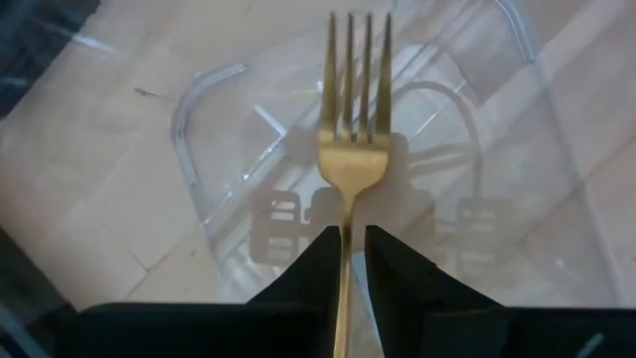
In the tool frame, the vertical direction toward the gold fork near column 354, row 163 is up.
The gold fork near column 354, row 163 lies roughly 2.7 centimetres from the fingertips.
